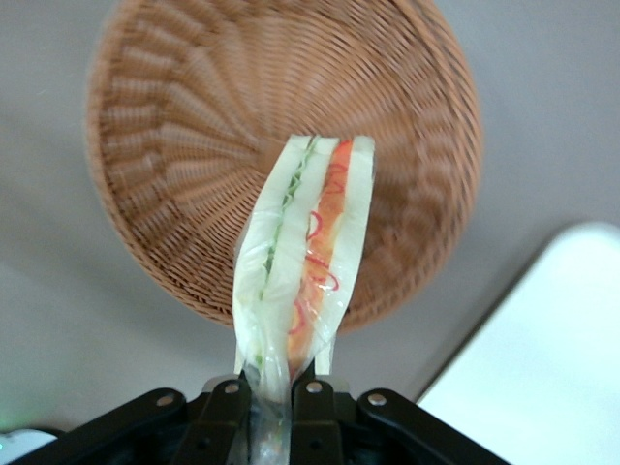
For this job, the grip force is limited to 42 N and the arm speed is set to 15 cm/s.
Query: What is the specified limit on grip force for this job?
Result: The grip force is limited to 42 N.
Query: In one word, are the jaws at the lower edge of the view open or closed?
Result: Closed
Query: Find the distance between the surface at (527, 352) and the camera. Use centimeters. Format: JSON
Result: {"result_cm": 34.9}
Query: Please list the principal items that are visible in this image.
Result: Sandwich, wicker basket, black gripper, white rounded-corner object
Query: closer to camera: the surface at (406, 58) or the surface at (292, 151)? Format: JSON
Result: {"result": "surface at (292, 151)"}
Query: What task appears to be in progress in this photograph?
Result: Moving a sandwich over a basket
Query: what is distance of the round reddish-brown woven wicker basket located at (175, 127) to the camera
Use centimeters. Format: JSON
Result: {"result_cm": 31.9}
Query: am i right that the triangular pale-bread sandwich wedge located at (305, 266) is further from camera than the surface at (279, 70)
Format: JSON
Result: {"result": false}
